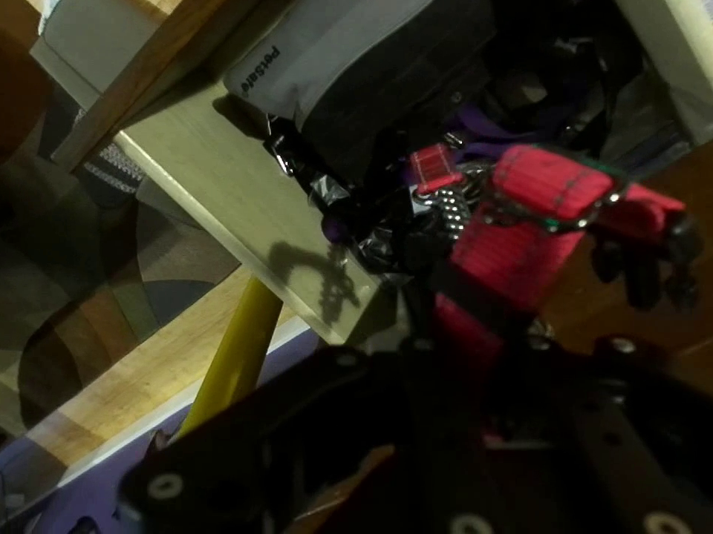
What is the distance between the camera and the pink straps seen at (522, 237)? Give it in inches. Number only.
5.0
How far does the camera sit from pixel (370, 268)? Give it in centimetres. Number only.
50.7
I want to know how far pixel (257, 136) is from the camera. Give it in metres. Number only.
0.480
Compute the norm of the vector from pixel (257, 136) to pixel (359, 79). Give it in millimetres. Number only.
139
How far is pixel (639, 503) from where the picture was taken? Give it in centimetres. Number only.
7.5
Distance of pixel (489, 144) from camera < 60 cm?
yes
